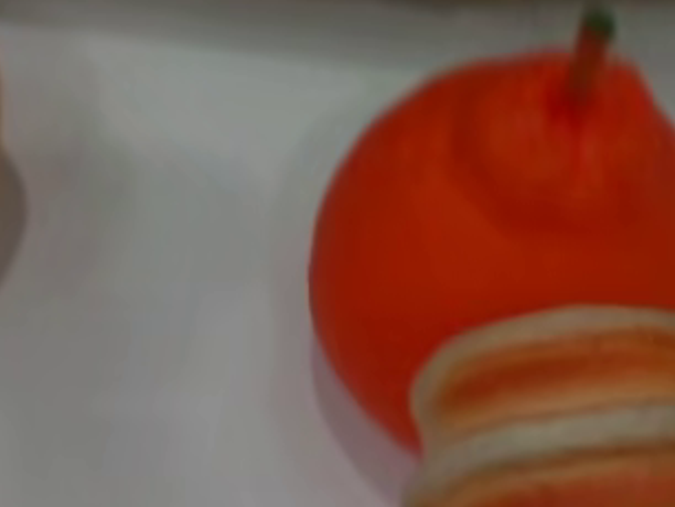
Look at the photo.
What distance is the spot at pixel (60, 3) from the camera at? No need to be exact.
35cm.
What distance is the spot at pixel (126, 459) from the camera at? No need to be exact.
29cm.
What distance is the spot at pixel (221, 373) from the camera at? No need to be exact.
30cm.
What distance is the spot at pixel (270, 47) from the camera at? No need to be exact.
35cm.
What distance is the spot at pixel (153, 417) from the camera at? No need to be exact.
30cm.
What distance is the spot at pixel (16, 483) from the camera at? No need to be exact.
29cm.
